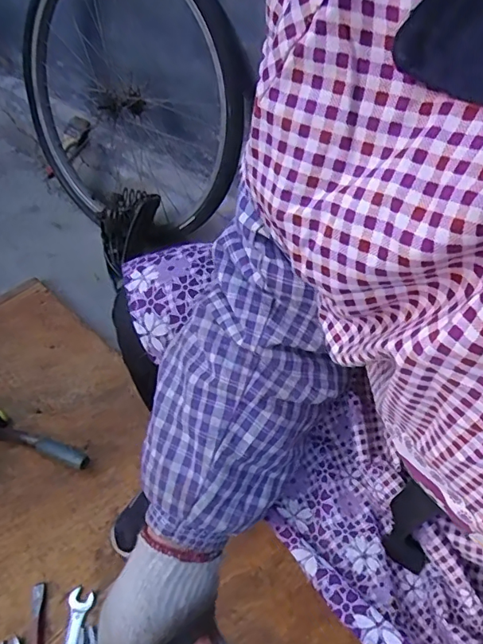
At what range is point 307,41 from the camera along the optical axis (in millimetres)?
160

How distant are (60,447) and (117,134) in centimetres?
79.9

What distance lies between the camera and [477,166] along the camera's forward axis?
136 mm

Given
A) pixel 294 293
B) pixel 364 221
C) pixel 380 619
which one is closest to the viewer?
pixel 364 221

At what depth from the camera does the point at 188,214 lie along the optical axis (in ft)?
3.635

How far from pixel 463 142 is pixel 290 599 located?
0.728 meters

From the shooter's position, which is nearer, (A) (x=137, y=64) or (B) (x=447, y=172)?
(B) (x=447, y=172)

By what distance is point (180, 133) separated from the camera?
116.4 cm

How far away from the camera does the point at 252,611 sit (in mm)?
706

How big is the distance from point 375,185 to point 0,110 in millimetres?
1916

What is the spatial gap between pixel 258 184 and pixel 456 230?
0.088 metres

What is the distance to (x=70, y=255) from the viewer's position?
1.219 meters

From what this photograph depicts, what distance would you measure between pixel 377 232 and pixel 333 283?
0.030m

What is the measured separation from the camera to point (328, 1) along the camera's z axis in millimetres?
152

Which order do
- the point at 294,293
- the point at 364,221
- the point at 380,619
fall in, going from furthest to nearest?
the point at 380,619
the point at 294,293
the point at 364,221

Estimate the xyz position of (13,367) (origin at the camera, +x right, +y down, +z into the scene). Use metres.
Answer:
(-0.440, 0.087, 0.968)

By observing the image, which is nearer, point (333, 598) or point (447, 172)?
point (447, 172)

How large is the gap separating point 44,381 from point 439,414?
88.4 centimetres

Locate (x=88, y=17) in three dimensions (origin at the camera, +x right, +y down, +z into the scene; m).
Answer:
(-0.354, -0.707, 1.135)

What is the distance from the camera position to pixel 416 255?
15.0 cm

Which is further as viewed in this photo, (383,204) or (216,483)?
(216,483)

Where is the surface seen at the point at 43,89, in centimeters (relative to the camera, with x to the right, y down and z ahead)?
(-53.5, -62.9, 133.4)

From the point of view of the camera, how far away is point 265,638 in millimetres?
688
